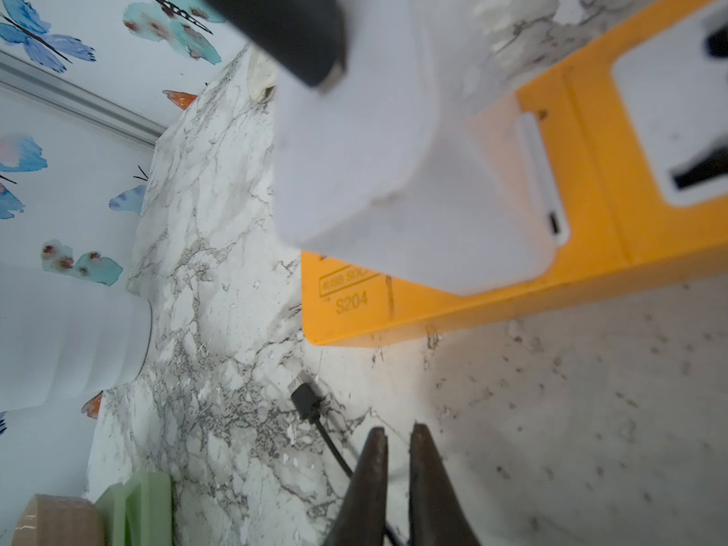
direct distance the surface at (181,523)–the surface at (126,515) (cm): 3.4
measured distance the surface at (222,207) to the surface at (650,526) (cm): 30.8
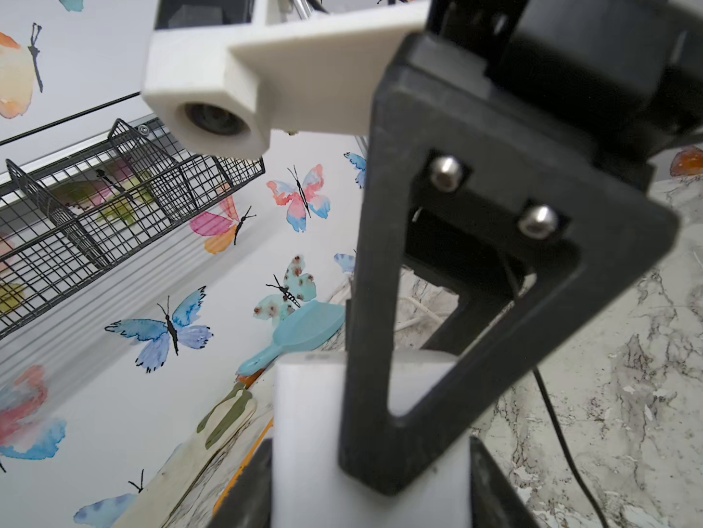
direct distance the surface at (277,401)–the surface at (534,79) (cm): 7.6
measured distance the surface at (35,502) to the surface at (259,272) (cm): 39.9
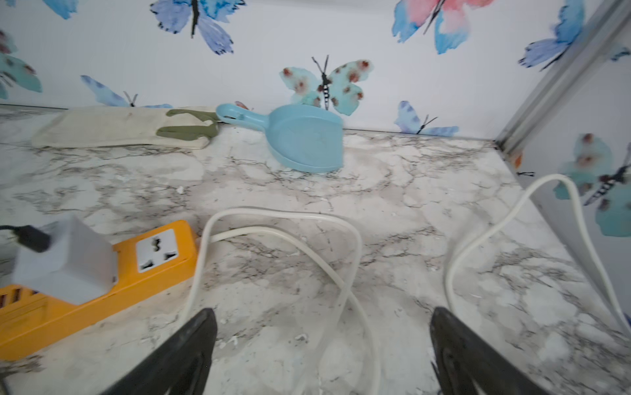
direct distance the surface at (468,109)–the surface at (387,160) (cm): 18.2
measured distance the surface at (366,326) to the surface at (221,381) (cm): 13.5
